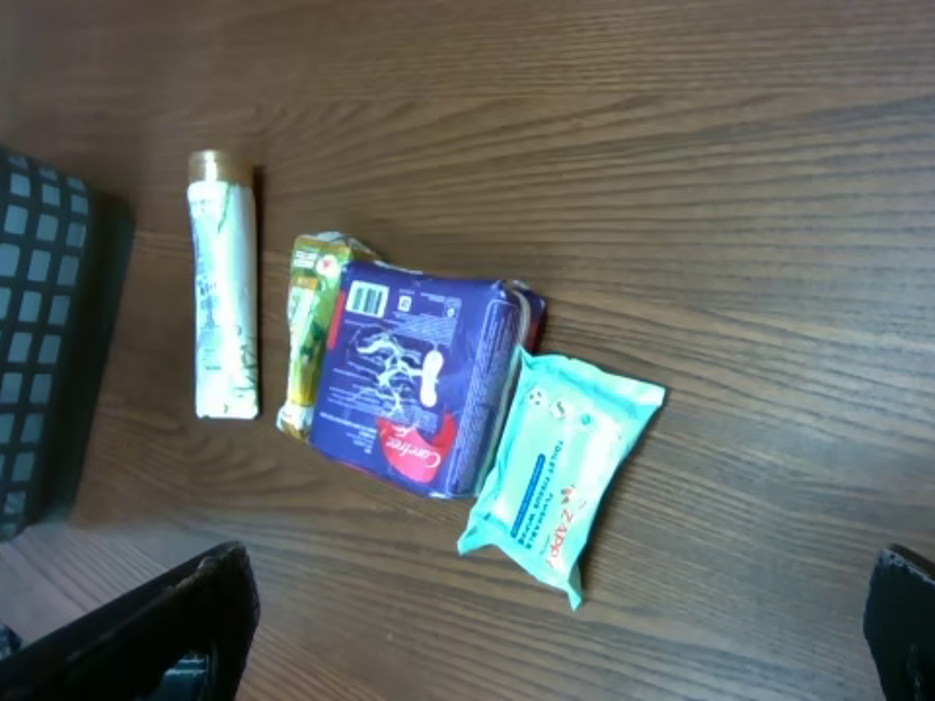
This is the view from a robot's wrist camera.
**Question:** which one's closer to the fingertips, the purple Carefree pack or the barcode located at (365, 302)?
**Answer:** The purple Carefree pack.

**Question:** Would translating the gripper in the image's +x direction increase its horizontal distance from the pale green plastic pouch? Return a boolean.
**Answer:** False

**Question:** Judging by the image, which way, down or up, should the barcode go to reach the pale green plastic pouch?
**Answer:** Down.

